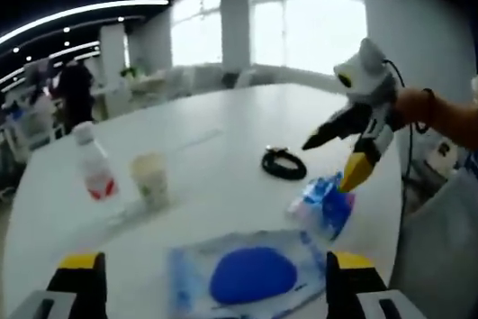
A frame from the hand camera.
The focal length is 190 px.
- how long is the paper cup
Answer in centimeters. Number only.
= 9.9
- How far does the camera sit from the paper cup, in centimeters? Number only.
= 30.6
